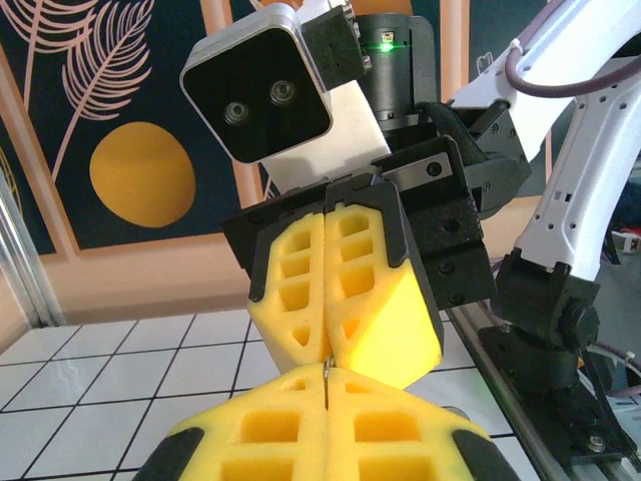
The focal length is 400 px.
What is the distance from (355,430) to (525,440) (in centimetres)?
39.6

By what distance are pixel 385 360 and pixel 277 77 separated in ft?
0.315

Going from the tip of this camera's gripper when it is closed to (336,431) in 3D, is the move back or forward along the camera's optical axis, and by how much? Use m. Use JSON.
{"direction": "back", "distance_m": 0.030}

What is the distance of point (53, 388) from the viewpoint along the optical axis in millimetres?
529

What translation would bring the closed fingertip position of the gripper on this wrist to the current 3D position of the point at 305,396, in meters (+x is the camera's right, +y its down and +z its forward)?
(-0.004, -0.005, -0.018)

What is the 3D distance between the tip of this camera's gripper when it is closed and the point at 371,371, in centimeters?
1.2

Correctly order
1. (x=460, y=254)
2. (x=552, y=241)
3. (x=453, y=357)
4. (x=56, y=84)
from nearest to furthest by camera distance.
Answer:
1. (x=460, y=254)
2. (x=552, y=241)
3. (x=453, y=357)
4. (x=56, y=84)

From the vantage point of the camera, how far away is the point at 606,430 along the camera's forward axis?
365 mm

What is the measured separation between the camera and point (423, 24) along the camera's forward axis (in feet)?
0.714

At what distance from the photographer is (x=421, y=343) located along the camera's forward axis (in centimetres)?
10.7

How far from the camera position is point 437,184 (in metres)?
0.156

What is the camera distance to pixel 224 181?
67.6 centimetres

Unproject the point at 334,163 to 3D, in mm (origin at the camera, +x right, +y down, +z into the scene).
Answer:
(6, -33, 166)

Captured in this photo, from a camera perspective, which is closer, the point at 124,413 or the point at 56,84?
the point at 124,413

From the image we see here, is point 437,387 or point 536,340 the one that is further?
point 437,387

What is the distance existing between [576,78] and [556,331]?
218mm

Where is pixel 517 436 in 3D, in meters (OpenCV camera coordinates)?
(0.194, 0.189, 0.383)

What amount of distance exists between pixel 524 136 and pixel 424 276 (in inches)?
7.97

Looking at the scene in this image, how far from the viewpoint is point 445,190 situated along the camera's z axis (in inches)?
6.14

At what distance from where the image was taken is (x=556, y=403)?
0.391m

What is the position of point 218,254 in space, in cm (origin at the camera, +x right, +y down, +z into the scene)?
(-18.1, 2.0, 72.0)

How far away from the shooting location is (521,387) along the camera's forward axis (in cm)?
42.0

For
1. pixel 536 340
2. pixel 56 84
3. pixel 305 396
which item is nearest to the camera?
pixel 305 396

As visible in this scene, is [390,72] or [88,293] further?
[88,293]

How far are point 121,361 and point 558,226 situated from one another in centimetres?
57.6

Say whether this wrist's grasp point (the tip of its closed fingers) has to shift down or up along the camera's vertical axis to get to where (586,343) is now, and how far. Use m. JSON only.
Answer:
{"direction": "down", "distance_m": 0.060}

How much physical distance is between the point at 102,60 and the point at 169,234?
0.964ft
